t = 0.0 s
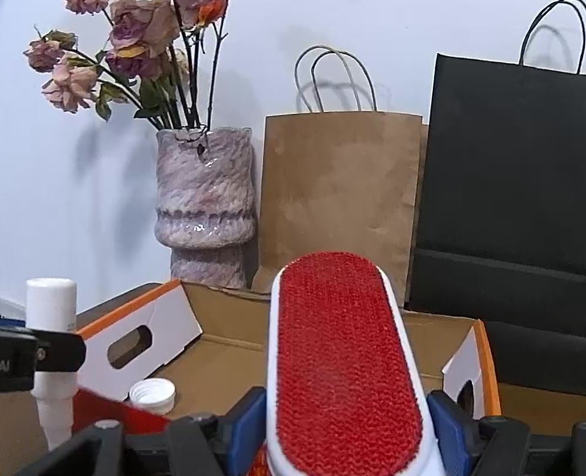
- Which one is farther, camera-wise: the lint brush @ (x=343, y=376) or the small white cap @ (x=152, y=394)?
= small white cap
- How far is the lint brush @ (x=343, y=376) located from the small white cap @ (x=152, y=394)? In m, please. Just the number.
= 0.269
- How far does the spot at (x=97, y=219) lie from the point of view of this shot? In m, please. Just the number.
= 0.775
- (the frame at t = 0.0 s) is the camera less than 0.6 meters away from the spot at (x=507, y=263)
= yes
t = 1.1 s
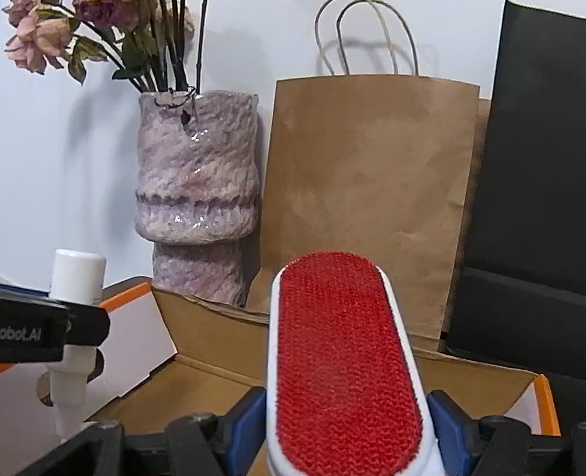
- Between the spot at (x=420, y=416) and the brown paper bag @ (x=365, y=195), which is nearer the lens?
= spot at (x=420, y=416)
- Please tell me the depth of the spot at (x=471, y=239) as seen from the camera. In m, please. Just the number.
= 0.286
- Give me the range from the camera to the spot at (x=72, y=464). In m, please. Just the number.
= 0.071
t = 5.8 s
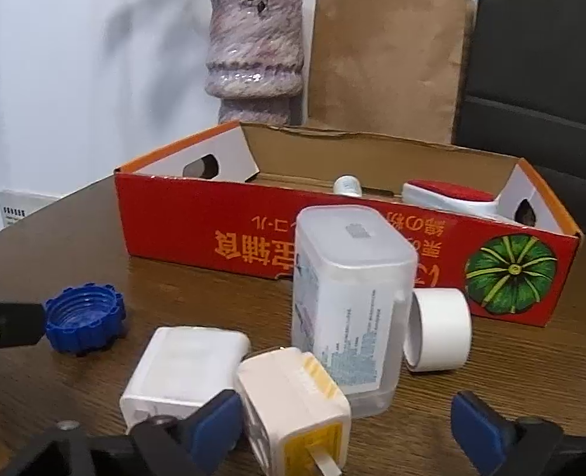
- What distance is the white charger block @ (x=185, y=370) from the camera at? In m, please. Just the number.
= 0.178
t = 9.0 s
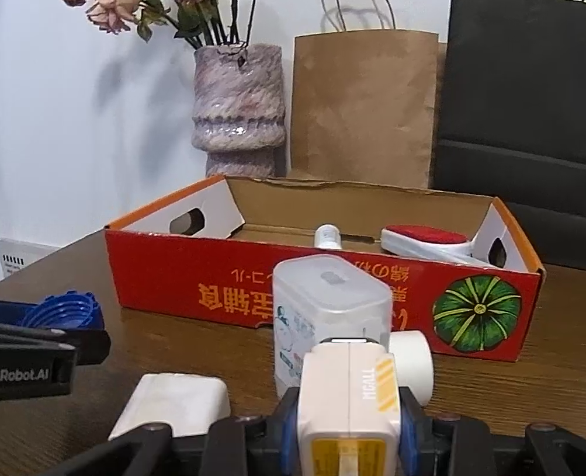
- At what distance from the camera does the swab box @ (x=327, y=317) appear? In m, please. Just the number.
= 0.180
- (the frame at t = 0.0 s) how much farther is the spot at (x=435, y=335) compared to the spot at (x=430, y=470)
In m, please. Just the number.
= 0.297
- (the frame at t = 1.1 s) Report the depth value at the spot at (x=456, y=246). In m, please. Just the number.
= 0.332
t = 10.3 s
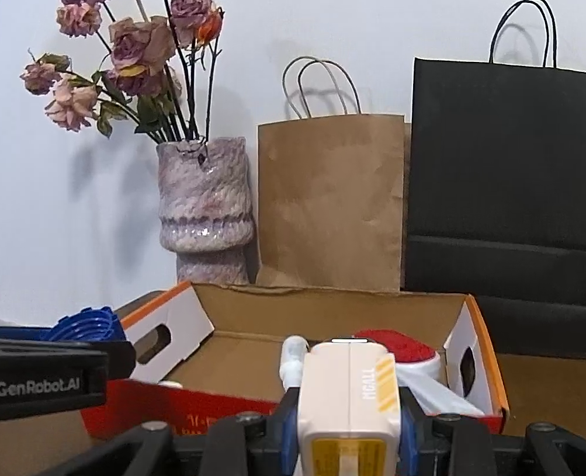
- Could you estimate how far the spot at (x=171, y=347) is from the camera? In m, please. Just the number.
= 0.438
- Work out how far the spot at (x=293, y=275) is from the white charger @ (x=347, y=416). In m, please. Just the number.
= 0.468
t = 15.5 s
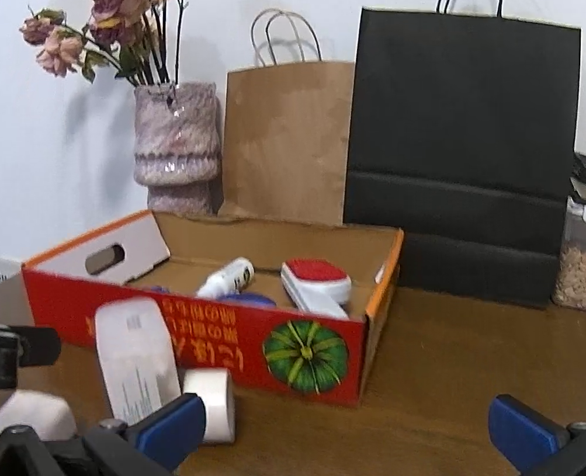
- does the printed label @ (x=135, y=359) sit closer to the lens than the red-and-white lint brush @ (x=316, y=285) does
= yes
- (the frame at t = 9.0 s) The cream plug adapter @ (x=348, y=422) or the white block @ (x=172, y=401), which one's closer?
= cream plug adapter
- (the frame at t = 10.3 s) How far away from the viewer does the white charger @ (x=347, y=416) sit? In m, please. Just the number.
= 0.112
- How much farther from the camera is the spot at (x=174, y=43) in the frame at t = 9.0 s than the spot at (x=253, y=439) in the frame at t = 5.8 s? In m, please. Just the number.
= 0.544
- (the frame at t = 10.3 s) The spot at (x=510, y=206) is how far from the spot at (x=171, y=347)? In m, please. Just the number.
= 0.390
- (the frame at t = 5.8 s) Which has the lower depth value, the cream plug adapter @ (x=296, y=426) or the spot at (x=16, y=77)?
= cream plug adapter @ (x=296, y=426)
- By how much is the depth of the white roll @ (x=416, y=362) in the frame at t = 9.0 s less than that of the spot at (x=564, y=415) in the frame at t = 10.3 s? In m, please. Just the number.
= 0.093
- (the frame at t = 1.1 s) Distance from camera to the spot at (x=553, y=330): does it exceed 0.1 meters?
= yes
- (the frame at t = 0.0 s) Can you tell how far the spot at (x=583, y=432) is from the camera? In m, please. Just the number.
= 0.071
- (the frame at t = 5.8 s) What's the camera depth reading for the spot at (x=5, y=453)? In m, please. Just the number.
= 0.157
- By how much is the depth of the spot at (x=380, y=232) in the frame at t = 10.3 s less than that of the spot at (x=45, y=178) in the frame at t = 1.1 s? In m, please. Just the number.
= 0.229
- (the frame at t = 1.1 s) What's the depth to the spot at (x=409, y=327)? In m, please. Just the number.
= 0.348
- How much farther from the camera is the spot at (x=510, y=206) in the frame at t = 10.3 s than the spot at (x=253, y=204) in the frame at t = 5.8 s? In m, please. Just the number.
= 0.140
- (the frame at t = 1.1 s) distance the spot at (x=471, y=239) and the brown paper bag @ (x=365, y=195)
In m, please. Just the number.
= 0.107
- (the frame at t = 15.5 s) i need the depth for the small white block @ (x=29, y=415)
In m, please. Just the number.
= 0.219
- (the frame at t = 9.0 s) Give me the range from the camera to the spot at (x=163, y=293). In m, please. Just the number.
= 0.333
